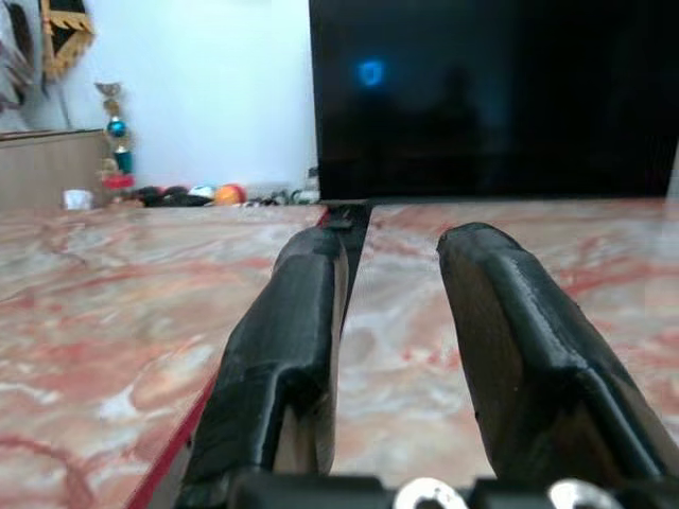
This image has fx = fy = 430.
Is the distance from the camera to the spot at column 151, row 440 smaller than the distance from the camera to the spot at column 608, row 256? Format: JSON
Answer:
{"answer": true}
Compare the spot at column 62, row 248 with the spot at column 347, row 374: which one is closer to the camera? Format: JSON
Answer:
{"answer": "spot at column 347, row 374"}
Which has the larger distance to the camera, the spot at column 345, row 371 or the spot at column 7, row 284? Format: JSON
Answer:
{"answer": "spot at column 7, row 284"}
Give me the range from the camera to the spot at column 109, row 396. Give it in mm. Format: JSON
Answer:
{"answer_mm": 371}
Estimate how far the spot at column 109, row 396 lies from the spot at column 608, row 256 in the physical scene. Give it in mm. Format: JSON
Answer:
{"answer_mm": 645}
